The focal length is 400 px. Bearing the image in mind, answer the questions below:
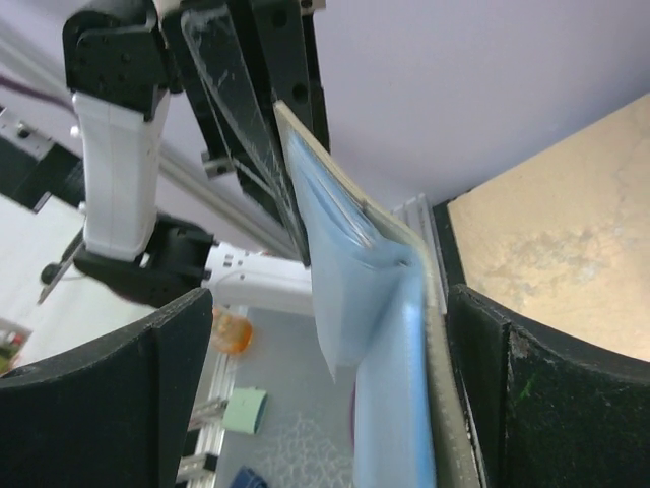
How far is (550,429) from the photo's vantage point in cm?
7.5

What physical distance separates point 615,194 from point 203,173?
2.110ft

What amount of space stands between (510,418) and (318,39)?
0.568 m

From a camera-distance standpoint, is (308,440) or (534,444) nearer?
(534,444)

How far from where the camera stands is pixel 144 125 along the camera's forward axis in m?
0.300

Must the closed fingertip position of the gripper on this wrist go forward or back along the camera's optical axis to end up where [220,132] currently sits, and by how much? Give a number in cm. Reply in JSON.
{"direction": "forward", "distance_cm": 7.0}

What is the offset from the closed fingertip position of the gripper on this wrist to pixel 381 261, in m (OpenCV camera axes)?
(0.016, -0.012, -0.032)

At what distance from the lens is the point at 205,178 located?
73.5 centimetres

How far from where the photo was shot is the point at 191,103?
8.05 inches

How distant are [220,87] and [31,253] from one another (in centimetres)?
280.9

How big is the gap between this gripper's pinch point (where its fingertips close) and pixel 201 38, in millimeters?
122

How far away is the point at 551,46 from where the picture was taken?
1.778 feet

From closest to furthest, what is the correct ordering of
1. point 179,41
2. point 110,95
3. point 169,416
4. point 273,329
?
point 169,416 → point 179,41 → point 110,95 → point 273,329

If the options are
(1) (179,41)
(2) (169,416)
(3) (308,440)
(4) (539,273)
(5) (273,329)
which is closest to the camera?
(2) (169,416)

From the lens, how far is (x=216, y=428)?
2.645 ft

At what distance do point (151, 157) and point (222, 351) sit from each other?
630 millimetres

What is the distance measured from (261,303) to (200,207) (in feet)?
1.206

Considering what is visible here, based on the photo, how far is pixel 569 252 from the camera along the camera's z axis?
1.662 feet

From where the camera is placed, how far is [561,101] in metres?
0.595

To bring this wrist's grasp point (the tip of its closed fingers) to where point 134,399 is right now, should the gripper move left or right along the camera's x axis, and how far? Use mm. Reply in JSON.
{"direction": "left", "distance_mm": 42}

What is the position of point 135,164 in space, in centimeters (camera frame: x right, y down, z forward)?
(-16.2, -7.0, 32.7)

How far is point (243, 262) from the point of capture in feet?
1.498

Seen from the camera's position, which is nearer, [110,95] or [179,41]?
[179,41]

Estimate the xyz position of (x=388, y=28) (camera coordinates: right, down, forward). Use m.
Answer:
(0.077, -0.299, 0.537)

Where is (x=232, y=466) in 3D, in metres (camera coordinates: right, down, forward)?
(-0.180, 0.392, 0.715)

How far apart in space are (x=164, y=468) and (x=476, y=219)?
62.0cm

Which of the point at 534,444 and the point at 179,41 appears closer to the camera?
the point at 534,444
